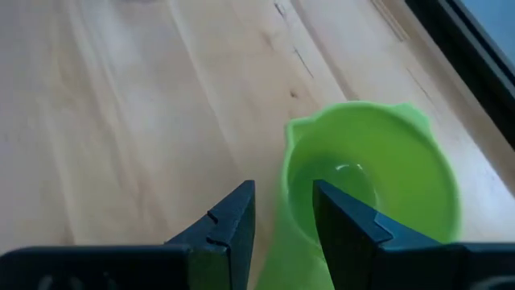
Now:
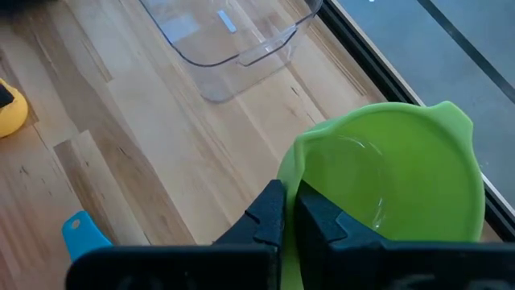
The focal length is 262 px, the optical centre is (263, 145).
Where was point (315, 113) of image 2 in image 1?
[310, 52]
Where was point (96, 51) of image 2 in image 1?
out of view
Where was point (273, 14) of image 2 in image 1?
out of view
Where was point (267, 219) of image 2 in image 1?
on the gripper
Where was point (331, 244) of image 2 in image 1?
on the gripper
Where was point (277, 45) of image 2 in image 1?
out of view
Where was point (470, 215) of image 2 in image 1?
moved
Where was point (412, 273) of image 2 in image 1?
on the gripper
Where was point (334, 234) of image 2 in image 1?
on the gripper
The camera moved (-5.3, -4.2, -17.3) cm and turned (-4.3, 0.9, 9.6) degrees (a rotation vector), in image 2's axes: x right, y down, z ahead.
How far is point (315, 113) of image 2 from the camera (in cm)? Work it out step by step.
Match in image 1: (310, 52)
Lens distortion: small
With the camera's turn undone = (310, 52) rotated by (4.3, -0.9, -9.6) degrees = (289, 23)
Parallax in y = 23 - 113 = -90 px
Pixels from centre = 23 - 145 = -122 px
Depth = (focal length × move down - pixels from centre × move ahead) / parallax = (262 × (-4.2) - (-122) × (-17.3)) / (-90) = (-1100.4 - 2110.6) / (-90) = -3211 / (-90) = 35.7 cm
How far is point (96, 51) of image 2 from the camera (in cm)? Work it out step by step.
Match in image 1: out of view, so can't triangulate
Estimated depth ≈ 35.3 cm
